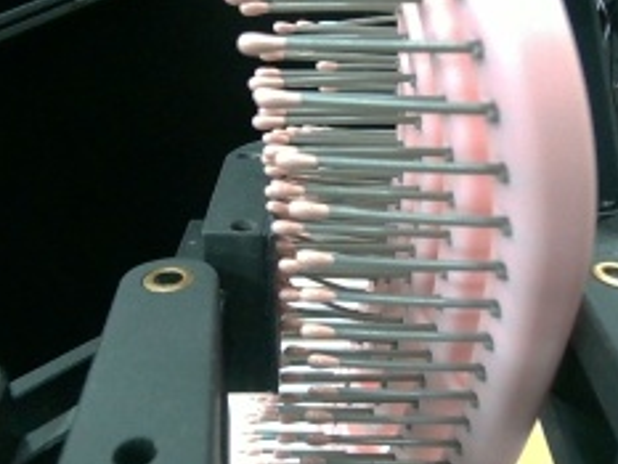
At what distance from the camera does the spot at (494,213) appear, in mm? 68 millimetres
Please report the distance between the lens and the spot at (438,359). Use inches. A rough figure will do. 3 inches
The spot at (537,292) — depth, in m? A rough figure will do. 0.07 metres
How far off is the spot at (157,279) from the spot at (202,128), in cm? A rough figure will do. 115 centimetres
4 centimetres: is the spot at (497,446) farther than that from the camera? Yes
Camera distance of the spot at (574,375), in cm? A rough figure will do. 7 centimetres
